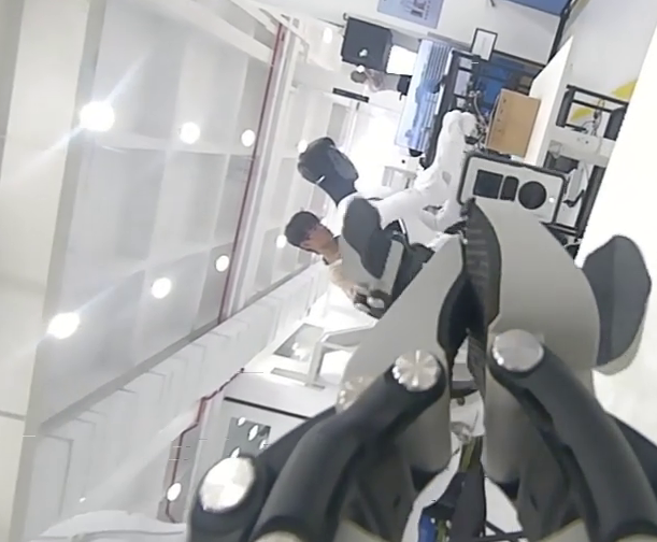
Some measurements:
Input: How much farther away does the point at [169, 280] sit than the point at [46, 54]?
Output: by 1.63 metres
Input: How far does the point at [56, 87] lie from the point of view of this shot?
Output: Looks like 3.21 metres.
Input: please estimate depth for the point at [200, 451]
Output: The point at [200, 451] sits about 5.50 metres away.
Input: How much distance separates the camera from the point at [204, 10]?
Output: Its depth is about 4.06 metres.
Input: Tell me if the point at [198, 12] is nearer to the camera than 3 metres. (Y/N)
Output: N
Input: How far is the point at [271, 304] from where the picture was taken?
Output: 5.51 metres or so.
Input: So how far is the point at [204, 10] from the point at [271, 304]?
Output: Around 2.76 metres, point to point.
Input: Straight-line distance, the point at [200, 451] to the point at [56, 87]?
Output: About 3.57 metres.
